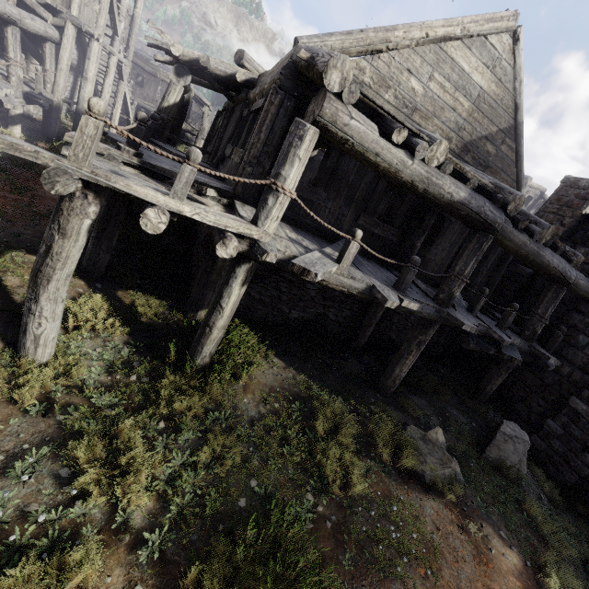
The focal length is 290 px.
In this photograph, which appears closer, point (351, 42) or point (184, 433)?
point (184, 433)

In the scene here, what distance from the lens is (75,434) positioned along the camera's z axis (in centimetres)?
378

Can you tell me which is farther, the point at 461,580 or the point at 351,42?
the point at 351,42

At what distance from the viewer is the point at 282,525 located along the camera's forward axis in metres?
3.54

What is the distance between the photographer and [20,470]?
3.21m

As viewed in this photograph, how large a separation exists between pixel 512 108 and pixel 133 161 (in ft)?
30.3

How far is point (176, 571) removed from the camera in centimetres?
306

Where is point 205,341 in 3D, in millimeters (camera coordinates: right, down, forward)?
(-1528, 815, 5066)

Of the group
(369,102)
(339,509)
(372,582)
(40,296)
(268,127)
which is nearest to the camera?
(372,582)

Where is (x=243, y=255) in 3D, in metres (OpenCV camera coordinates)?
(-0.79, -0.60, 4.53)

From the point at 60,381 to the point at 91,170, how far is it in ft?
9.69

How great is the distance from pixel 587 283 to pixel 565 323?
6.07ft

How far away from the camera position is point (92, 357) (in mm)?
4922

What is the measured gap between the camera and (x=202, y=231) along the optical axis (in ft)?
29.1

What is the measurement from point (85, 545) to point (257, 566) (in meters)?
1.66

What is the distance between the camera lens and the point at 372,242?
796cm

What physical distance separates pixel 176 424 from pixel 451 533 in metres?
4.51

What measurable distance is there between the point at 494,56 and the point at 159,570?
437 inches

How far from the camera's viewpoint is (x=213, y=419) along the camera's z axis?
188 inches

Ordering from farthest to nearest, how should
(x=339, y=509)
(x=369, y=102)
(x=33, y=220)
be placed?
1. (x=33, y=220)
2. (x=369, y=102)
3. (x=339, y=509)

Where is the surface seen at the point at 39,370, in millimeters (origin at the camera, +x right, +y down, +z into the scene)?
(-3686, 1096, 4250)

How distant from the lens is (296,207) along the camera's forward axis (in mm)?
6883

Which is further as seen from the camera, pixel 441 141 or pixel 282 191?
pixel 441 141
